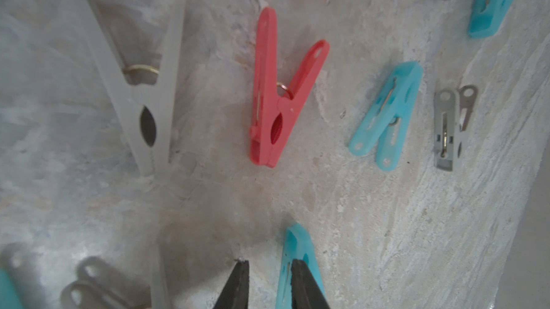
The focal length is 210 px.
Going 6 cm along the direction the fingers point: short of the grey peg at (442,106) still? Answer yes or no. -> Yes
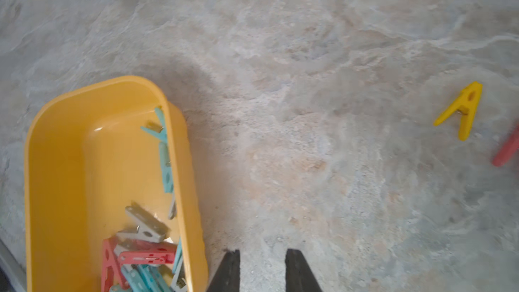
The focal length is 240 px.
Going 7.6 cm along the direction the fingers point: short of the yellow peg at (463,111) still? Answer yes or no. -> Yes
